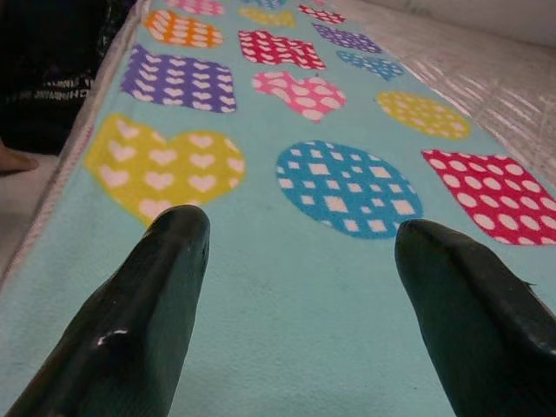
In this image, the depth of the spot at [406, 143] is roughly 40.7 centimetres.
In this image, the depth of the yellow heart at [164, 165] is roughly 27.0 centimetres.
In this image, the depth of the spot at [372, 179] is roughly 32.9 centimetres.
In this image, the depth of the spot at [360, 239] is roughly 26.1 centimetres.
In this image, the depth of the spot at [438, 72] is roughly 72.3 centimetres.
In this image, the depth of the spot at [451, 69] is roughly 77.4 centimetres.
